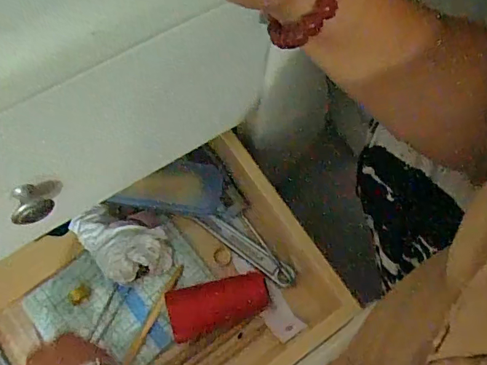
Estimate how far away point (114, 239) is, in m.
0.412
